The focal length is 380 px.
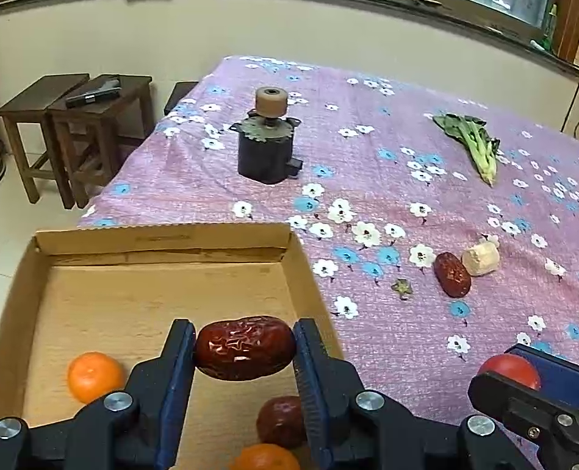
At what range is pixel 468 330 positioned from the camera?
28.6cm

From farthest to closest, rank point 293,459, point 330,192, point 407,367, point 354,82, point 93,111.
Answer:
point 93,111 > point 354,82 > point 330,192 > point 407,367 > point 293,459

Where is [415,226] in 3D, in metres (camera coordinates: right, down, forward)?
(0.127, -0.008, 0.365)

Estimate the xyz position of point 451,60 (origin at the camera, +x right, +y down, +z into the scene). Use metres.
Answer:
(0.613, -0.630, 1.190)

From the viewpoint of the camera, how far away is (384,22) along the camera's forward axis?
1.143 m

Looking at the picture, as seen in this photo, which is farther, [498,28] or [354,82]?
[498,28]

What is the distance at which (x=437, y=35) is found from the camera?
113.9cm

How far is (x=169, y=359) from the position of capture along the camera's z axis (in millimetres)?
95

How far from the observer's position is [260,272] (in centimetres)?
29.9

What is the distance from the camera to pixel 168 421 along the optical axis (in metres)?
0.075

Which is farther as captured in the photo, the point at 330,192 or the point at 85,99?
the point at 85,99

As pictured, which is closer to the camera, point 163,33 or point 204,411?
point 204,411

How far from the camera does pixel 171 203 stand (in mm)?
337

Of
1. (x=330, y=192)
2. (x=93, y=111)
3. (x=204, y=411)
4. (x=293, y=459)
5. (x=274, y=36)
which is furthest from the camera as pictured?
(x=274, y=36)

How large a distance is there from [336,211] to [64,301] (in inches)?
9.68

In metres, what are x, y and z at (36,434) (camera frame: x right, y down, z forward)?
(-0.057, 0.047, 0.064)

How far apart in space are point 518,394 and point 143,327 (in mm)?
225

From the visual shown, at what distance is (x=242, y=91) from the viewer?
55.9 centimetres

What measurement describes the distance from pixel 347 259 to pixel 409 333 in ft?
0.278

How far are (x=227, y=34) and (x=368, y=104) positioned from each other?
88.2 cm

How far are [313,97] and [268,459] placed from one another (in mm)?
533

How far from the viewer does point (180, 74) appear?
133.2cm

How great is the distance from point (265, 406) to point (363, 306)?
0.126 meters
